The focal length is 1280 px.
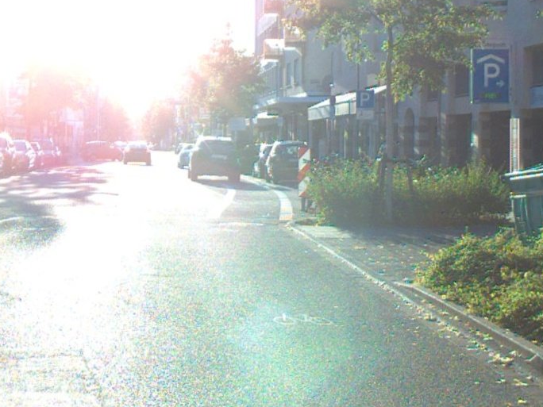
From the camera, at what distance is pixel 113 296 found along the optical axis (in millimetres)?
12184

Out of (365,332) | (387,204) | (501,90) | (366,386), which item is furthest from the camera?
(501,90)

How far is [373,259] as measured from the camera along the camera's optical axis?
646 inches

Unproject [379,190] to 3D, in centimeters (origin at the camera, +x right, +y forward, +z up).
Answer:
(196, 2365, 22)

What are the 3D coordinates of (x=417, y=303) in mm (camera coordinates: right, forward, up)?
(1366, 12331, -898)

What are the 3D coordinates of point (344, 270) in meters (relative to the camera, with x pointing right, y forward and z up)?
(0.84, 15.07, -0.75)

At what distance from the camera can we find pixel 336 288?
43.4 feet

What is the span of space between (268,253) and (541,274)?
6.92 metres

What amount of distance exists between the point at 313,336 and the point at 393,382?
1.75 m

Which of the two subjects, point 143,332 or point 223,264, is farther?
point 223,264

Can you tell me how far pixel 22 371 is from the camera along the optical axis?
8.30 m

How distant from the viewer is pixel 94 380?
8.05m

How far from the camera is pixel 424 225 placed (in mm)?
22519

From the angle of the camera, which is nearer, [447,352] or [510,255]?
[447,352]

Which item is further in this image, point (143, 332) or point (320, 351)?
point (143, 332)

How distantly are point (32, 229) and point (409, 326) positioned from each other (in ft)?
37.5

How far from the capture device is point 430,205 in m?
23.1

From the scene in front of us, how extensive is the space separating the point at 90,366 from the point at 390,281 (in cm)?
582

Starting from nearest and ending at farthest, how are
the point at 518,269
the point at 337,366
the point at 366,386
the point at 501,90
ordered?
the point at 366,386, the point at 337,366, the point at 518,269, the point at 501,90

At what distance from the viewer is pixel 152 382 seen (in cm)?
808

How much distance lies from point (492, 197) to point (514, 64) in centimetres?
1109

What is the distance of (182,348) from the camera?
30.5 feet

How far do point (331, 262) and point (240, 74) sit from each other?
59843 mm
